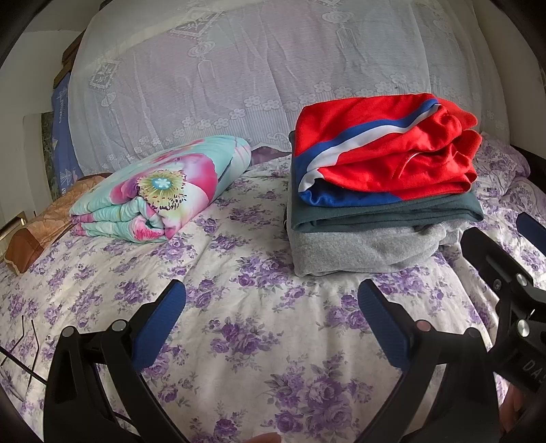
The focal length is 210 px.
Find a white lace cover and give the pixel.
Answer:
(273,68)

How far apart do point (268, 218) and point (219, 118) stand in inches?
16.92

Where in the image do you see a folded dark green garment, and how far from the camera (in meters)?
(386, 211), 0.193 meters

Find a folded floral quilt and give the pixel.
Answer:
[160, 191]

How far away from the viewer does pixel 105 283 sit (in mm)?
220

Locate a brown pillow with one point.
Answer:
(44, 222)

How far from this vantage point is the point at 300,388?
0.119m

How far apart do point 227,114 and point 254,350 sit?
63.5 cm

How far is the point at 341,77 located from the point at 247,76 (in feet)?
0.897

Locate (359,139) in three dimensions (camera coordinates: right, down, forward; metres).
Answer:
(0.096, -0.091, 0.202)

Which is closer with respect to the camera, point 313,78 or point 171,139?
point 313,78

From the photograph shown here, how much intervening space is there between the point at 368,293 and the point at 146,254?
0.973ft

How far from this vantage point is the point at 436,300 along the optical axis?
15.4 cm

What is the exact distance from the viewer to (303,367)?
0.135 metres

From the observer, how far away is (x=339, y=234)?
208 millimetres

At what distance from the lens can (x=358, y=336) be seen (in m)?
0.149

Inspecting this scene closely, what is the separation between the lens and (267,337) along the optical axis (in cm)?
16.5

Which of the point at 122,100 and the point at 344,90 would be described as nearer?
the point at 344,90

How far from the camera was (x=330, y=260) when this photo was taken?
0.680 feet

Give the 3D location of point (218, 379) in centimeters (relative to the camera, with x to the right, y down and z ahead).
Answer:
(-4.2, 12.4, 12.8)

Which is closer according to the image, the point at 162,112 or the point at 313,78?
the point at 313,78
